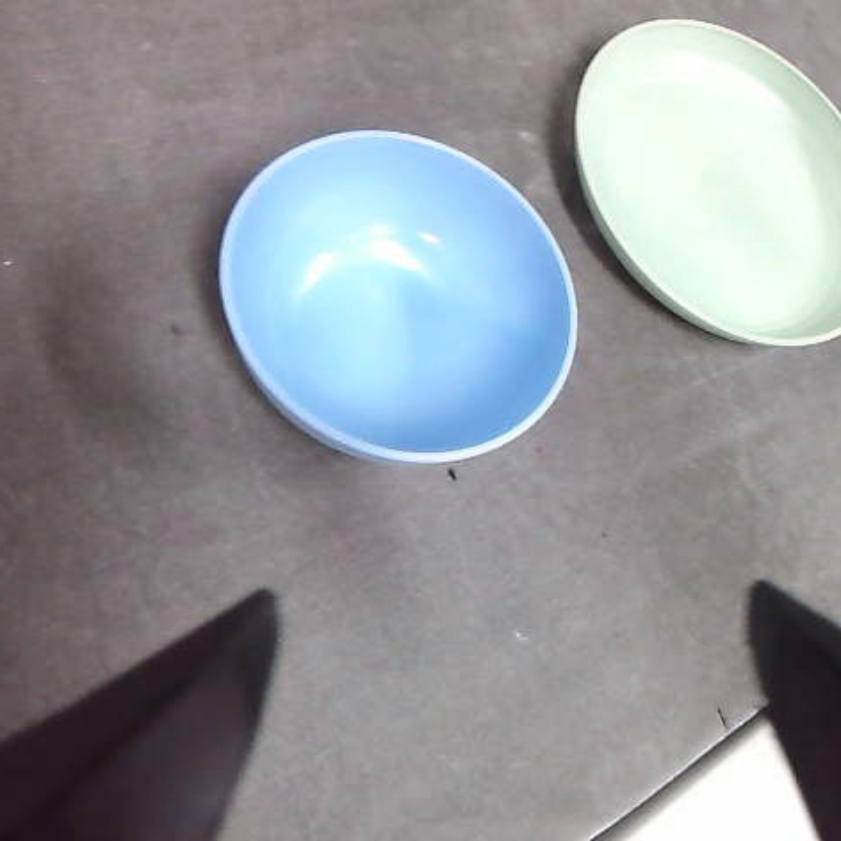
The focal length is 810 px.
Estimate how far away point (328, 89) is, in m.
0.382
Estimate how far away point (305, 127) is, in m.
0.372
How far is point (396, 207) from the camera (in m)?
0.346
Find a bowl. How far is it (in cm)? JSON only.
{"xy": [398, 289], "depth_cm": 35.4}
